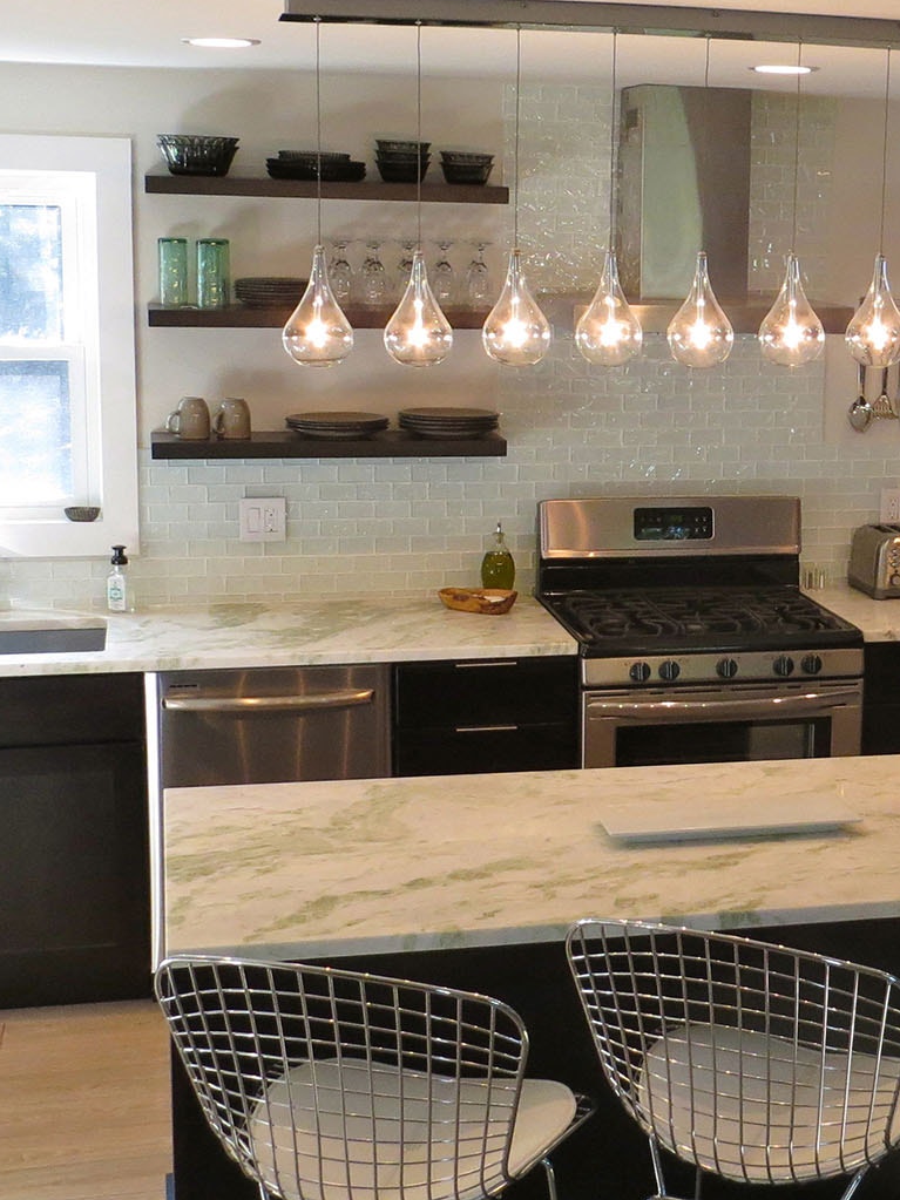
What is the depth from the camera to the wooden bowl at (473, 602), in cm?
530.9
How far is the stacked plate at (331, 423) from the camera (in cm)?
519.5
